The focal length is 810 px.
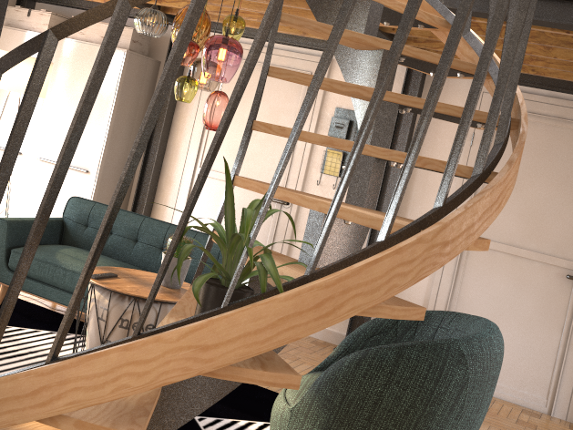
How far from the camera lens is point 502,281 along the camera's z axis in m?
6.24

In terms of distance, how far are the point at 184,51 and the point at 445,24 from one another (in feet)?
6.43

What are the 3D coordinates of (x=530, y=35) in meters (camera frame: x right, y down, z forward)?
(1.39, -1.02, 4.54)

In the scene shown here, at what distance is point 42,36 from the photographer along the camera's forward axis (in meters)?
2.29

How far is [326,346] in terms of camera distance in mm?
6594

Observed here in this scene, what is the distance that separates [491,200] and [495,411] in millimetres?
3628

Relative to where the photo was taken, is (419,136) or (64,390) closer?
(64,390)

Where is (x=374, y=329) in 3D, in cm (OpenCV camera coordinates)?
(42, 54, 392)

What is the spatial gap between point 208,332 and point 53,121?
17.8 ft

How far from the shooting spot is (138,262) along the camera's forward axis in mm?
5728

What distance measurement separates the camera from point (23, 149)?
7.27 m

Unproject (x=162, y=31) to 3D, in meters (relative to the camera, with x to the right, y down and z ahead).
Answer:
(-0.69, -1.02, 4.42)

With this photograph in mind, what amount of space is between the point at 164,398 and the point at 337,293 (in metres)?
0.78

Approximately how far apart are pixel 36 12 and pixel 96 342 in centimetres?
425

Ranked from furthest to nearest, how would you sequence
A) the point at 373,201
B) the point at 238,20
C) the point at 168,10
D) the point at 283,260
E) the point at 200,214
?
1. the point at 200,214
2. the point at 168,10
3. the point at 238,20
4. the point at 373,201
5. the point at 283,260

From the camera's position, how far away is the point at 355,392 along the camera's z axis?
316 centimetres

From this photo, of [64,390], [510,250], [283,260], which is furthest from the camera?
[510,250]

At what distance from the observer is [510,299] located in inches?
245

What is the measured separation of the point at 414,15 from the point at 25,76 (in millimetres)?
4199

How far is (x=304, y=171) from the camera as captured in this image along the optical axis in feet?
22.4

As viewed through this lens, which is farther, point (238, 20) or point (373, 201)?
point (238, 20)

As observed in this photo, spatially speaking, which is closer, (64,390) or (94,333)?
(64,390)

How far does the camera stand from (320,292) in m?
2.24
